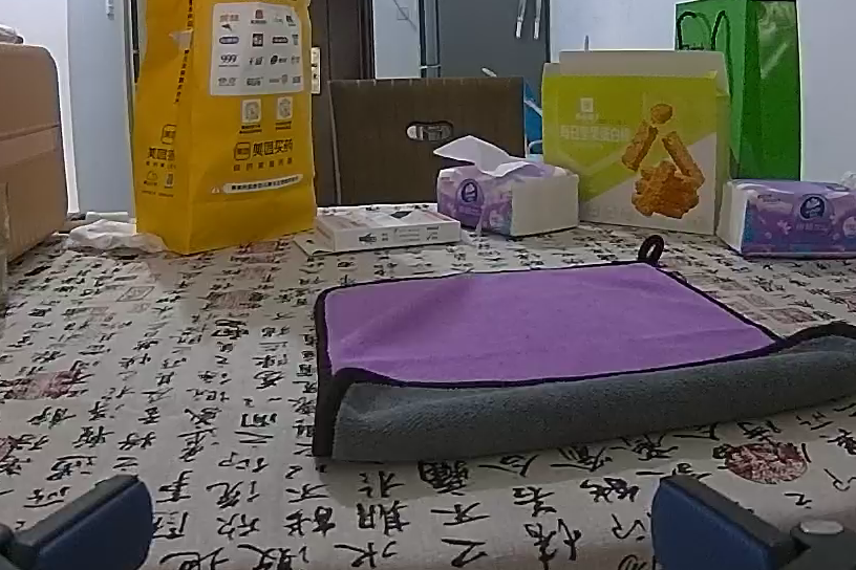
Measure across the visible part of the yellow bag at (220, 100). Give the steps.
True size: about 18.8 cm
Opposite edges: (135, 103), (311, 98)
Size in the image = sqrt((311 - 135)^2 + (103 - 98)^2) = 176 px
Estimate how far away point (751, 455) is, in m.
0.323
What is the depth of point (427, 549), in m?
0.270
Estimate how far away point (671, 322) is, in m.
0.499
